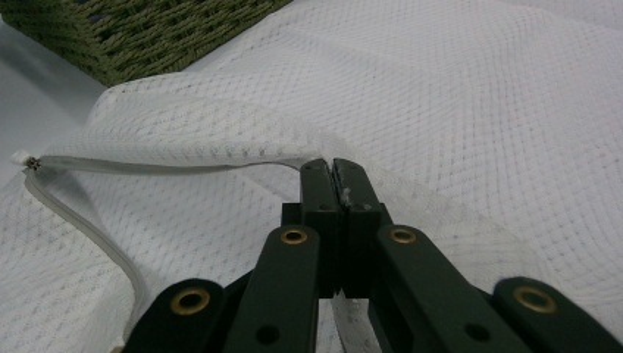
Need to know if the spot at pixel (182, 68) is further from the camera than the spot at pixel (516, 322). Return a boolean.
true
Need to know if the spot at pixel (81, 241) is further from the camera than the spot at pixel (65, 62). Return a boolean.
false
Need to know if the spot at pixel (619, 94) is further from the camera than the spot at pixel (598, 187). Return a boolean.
true
